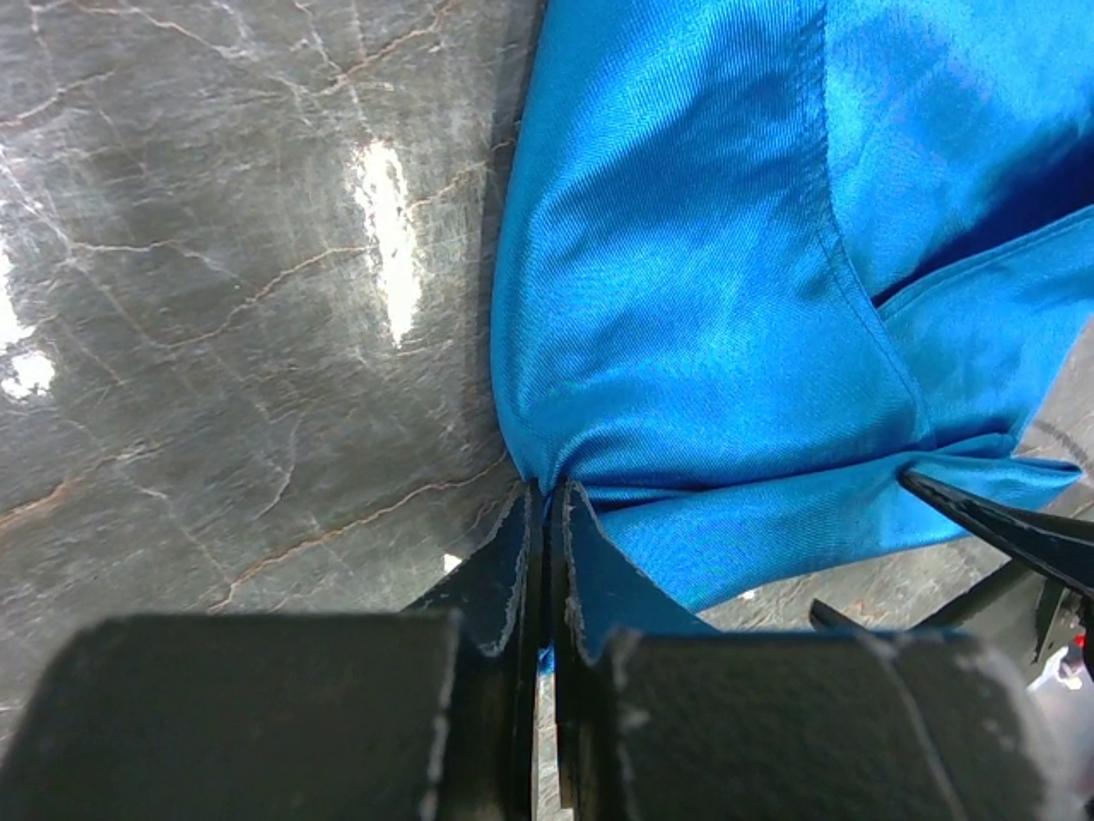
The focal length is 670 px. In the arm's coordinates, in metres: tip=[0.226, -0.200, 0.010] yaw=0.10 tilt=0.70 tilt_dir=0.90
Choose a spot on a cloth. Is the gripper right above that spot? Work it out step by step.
Cloth: at (795, 277)
Going straight down, the gripper lands at: (537, 486)
Gap right in the image ≈ 0.074 m
Gap up in the image ≈ 0.041 m
Image right, in the arm's axes = (cos(yaw), sin(yaw)) = (cos(0.10), sin(0.10)) = (0.995, 0.100)
Image up, in the arm's axes = (-sin(yaw), cos(yaw)) = (-0.100, 0.995)
Move = gap right × image right + gap up × image up = 0.074 × (0.995, 0.100) + 0.041 × (-0.100, 0.995) = (0.070, 0.048) m
Target = tip + move = (0.226, -0.200) + (0.070, 0.048) = (0.296, -0.152) m
Length of the move = √(0.070² + 0.048²) = 0.085 m
Lined up (within 0.02 m)? 0.085 ≥ 0.02, so no
